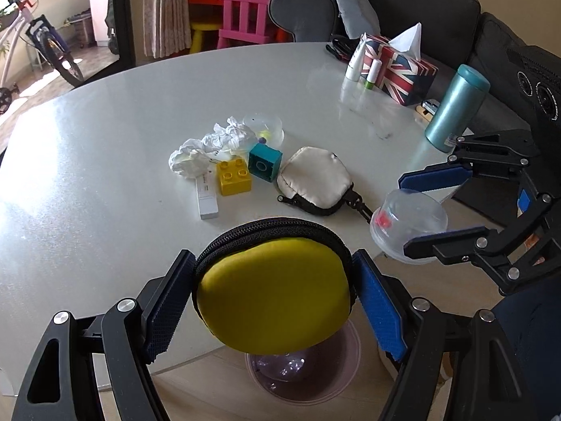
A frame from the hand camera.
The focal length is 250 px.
gripper aperture needed for the yellow brick at column 233, row 179 in millimeters? 32 millimetres
